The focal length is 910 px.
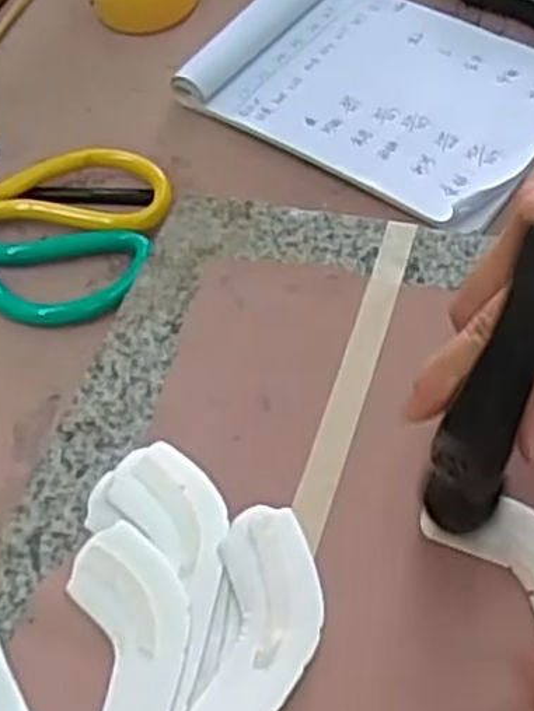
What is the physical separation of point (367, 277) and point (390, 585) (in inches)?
5.49

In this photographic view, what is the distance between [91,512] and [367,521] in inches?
4.20

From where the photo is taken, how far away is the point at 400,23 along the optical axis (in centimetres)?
53.3

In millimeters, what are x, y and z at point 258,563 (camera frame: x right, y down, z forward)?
(-1, 73, 357)

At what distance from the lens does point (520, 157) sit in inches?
18.29

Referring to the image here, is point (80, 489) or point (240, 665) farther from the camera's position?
point (80, 489)

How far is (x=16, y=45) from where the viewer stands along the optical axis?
23.20 inches

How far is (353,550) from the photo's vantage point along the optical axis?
1.160 ft

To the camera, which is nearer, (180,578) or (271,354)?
(180,578)

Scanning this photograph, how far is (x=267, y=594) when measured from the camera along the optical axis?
1.148 feet

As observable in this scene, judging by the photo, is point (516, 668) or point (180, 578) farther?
point (180, 578)

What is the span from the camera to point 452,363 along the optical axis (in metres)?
0.287

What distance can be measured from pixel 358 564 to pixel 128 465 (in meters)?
0.100

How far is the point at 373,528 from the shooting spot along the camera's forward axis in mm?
356

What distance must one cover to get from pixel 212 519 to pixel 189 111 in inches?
10.26

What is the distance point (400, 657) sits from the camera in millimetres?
331

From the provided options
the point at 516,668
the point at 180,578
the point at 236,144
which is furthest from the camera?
the point at 236,144

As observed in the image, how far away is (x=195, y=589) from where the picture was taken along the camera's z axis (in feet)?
1.165

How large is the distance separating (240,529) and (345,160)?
210mm

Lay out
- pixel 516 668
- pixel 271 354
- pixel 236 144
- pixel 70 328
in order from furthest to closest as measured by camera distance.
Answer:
pixel 236 144
pixel 70 328
pixel 271 354
pixel 516 668

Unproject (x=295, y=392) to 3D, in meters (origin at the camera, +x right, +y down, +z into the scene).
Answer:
(0.013, 0.014, 0.399)

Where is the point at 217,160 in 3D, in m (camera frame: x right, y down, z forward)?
(-0.028, -0.109, 0.509)

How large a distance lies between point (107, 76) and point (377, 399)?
305 mm
